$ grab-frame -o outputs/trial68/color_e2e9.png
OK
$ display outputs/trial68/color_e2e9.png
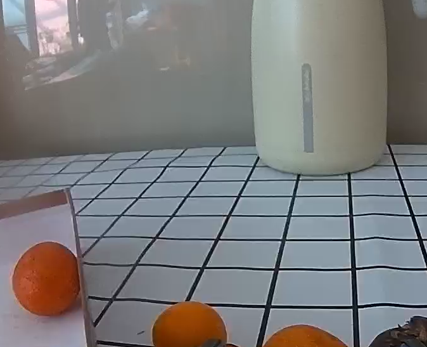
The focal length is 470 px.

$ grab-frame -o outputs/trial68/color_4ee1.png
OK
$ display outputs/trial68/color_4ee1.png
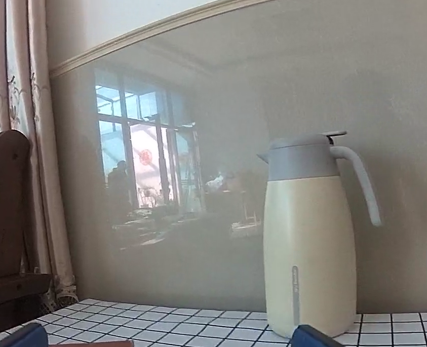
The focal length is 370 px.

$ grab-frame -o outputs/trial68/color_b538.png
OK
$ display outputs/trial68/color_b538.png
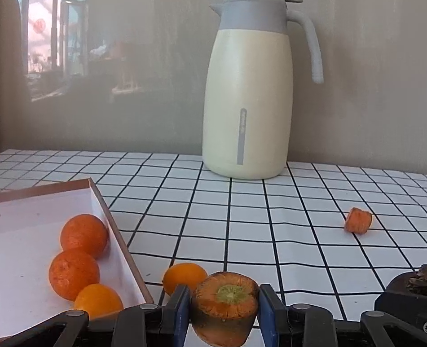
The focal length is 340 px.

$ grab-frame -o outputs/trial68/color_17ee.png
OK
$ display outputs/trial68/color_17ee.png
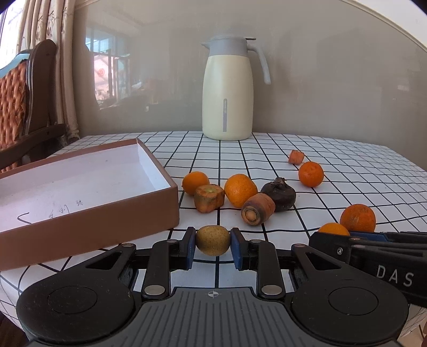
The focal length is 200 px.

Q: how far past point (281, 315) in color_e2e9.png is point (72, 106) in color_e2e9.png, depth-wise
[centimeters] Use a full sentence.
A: The range offset of point (72, 106) in color_e2e9.png beyond point (281, 315) in color_e2e9.png is 39.4 cm.
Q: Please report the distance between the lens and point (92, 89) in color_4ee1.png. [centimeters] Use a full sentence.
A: Point (92, 89) in color_4ee1.png is at a depth of 80.3 cm.
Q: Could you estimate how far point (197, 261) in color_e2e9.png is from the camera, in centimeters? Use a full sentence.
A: Point (197, 261) in color_e2e9.png sits 30.3 cm from the camera.
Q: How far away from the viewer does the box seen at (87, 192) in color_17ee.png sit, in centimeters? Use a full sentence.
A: The estimated depth of the box seen at (87, 192) in color_17ee.png from the camera is 24.9 cm.
